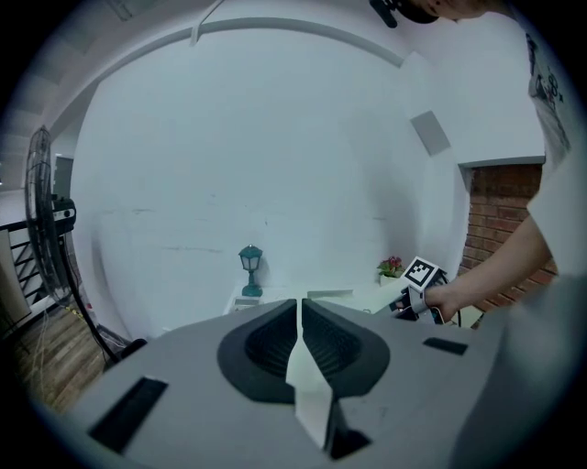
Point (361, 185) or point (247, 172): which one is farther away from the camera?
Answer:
Point (361, 185)
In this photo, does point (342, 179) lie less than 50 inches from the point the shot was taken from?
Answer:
Yes
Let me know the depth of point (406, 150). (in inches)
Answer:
About 20.8 inches
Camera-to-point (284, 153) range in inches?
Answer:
About 18.1 inches
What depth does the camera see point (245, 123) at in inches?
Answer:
About 16.4 inches
